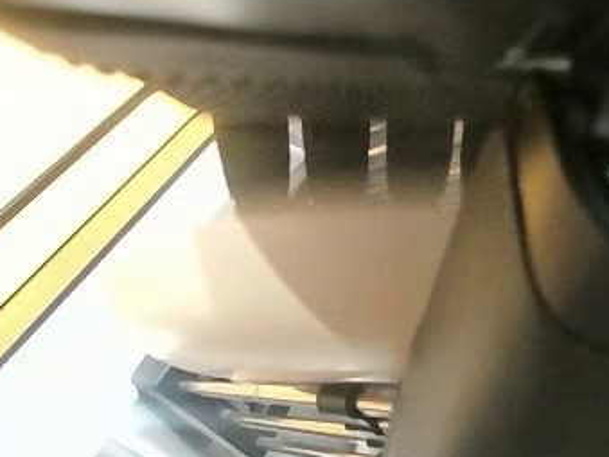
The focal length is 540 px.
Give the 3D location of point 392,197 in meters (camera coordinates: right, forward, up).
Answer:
(0.017, 0.107, 0.006)

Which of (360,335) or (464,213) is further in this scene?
(360,335)

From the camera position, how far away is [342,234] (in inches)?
4.41

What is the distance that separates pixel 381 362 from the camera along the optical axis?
107 mm

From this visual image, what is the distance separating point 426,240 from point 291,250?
0.102ft

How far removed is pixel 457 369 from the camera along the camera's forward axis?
0.061 metres

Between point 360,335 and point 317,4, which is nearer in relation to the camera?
point 317,4

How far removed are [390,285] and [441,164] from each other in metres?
0.025

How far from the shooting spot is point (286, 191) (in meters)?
0.119

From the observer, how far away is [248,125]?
0.333 ft

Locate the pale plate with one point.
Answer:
(308,285)

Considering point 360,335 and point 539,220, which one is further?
point 360,335

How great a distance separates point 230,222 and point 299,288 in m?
0.020

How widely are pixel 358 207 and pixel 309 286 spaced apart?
2.1 cm

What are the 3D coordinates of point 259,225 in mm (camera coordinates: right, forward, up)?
(-10, 120, 0)

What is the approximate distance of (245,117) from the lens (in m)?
0.078

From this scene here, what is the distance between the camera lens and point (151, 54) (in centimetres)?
6.5

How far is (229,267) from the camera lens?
0.399ft
